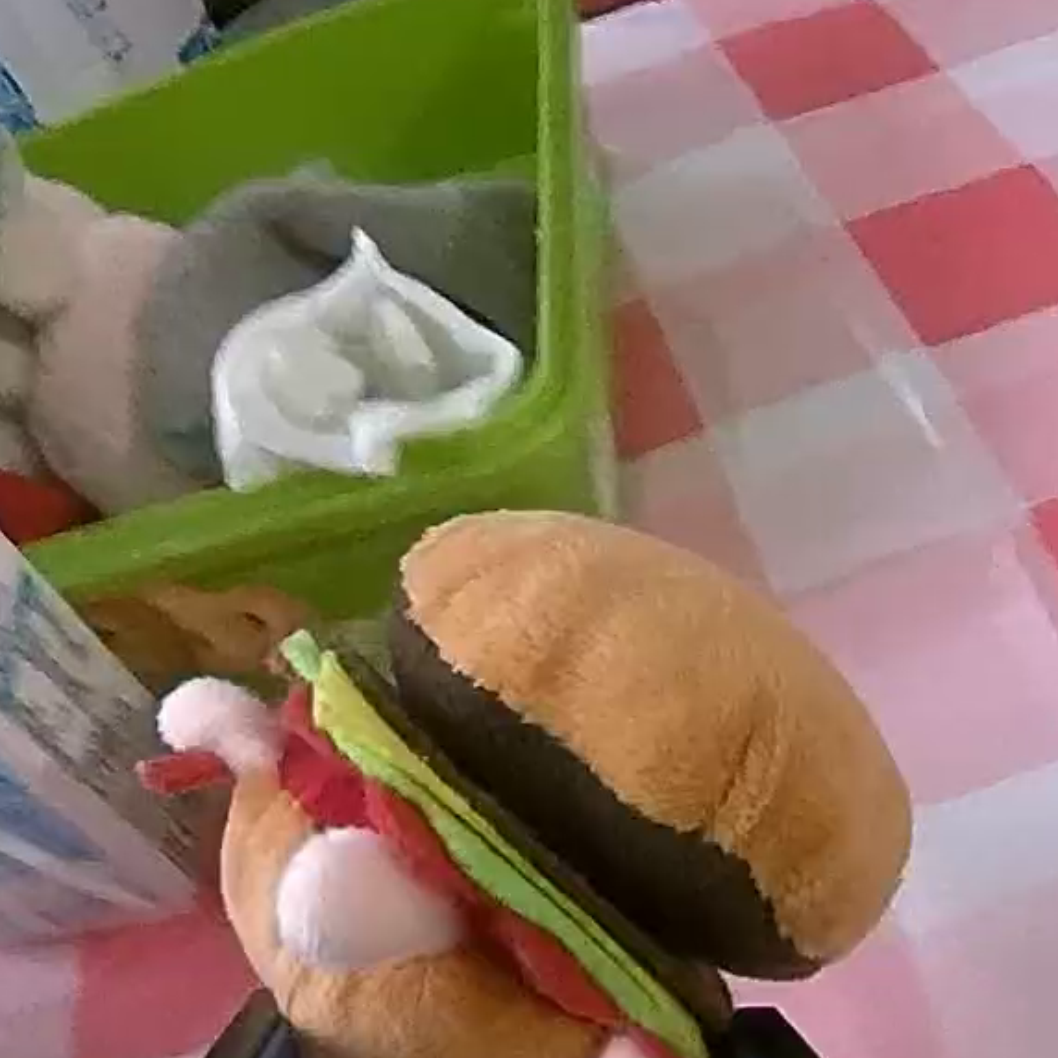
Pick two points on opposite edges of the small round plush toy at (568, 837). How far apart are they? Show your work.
Actual span ≈ 5.8 cm
Opposite edges: (283, 1014), (836, 673)
Apparent span = sqrt((836 - 283)^2 + (1014 - 673)^2) = 650 px
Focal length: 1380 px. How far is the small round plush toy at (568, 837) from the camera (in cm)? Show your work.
Depth = focal length * actual span / apparent span = 1380 * 5.8 / 650 = 12.3 cm
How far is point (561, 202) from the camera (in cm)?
26.7
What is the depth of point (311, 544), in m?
0.258
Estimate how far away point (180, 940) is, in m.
0.279
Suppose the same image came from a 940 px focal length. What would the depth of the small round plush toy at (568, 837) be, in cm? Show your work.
Depth = focal length * actual span / apparent span = 940 * 5.8 / 650 = 8.4 cm
